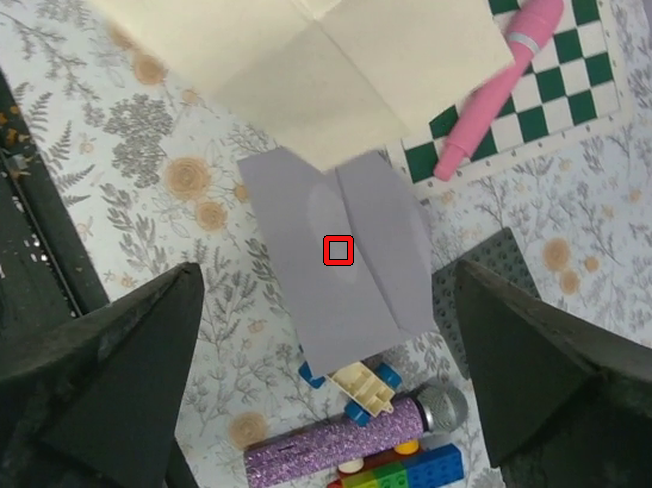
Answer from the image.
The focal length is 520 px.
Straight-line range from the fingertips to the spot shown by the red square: 354 mm.
